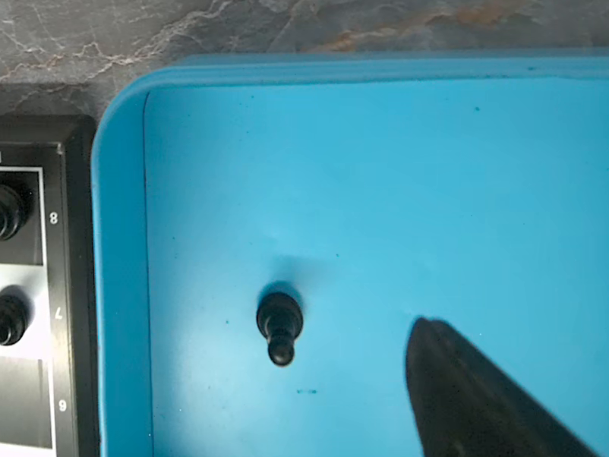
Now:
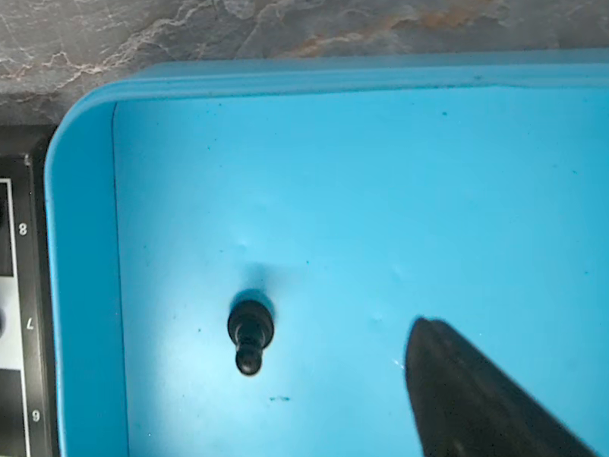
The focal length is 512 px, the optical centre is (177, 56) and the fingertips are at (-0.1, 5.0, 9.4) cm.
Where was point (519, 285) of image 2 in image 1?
[543, 283]
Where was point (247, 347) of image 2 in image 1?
[279, 338]
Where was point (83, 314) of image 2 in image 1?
[116, 302]
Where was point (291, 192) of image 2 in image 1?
[322, 185]
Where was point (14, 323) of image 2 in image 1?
[42, 312]
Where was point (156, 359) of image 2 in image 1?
[182, 350]
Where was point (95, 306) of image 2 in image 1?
[129, 294]
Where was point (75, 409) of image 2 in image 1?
[111, 395]
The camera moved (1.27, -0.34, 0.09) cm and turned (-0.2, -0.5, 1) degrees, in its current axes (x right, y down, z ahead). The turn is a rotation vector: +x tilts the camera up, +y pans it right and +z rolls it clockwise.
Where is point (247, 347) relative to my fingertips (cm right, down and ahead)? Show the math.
Same point in image 1: (279, 338)
Lens distortion: small
Without the rotation = (279, 338) rotated by (0.2, 0.5, -1) degrees = (288, 334)
Shift in x = 288 − 247 = 41 px
Pixels from centre = 288 − 177 = 111 px
Depth = (focal length × move right − pixels from centre × move ahead) ÷ shift = (512 × 1.27 − 111 × 0.09) ÷ 41 = (650.24 − 9.99) ÷ 41 = 640.25 ÷ 41 = 15.6 cm
Right of the camera ≈ 2.1 cm
Down from the camera ≈ 8.3 cm
From the fingertips = (right, down, depth) − fingertips = (2.1, 8.3, 15.6) − (-0.1, 5.0, 9.4) = (2.2, 3.3, 6.2) cm
If I closed now, would that point be between the fingertips? no
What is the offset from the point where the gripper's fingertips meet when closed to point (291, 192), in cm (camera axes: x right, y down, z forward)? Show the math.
Same point in image 1: (322, 185)
Lens distortion: small
Without the rotation = (322, 185) rotated by (0.2, 0.5, -1) degrees = (329, 181)
Shift in x = 329 − 291 = 38 px
Pixels from centre = 329 − 177 = 152 px
Depth = (focal length × move right − pixels from centre × move ahead) ÷ shift = (512 × 1.27 − 152 × 0.09) ÷ 38 = (650.24 − 13.68) ÷ 38 = 636.56 ÷ 38 = 16.8 cm
Right of the camera ≈ 3.8 cm
Down from the camera ≈ 4.2 cm
From the fingertips = (right, down, depth) − fingertips = (3.8, 4.2, 16.8) − (-0.1, 5.0, 9.4) = (3.9, -0.8, 7.4) cm
If I closed now, would that point be between the fingertips? no
